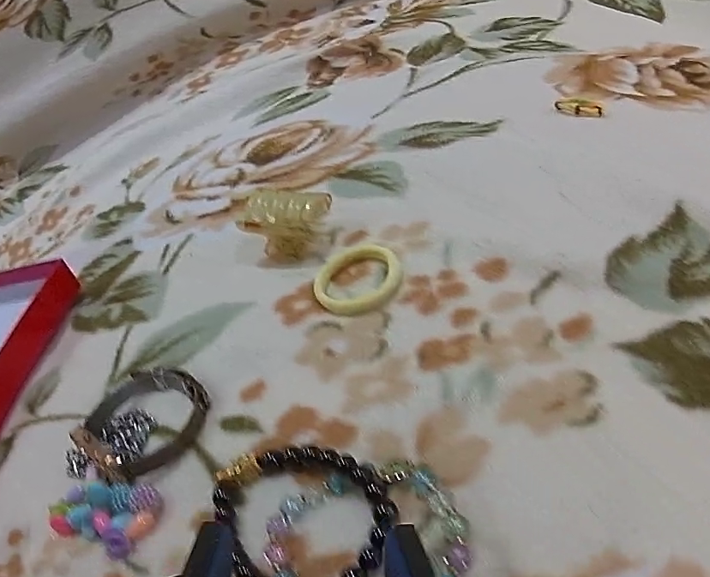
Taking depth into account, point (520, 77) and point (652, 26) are 7 inches apart.
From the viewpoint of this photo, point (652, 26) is 15 inches away.
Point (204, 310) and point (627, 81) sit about 12 inches from each other.
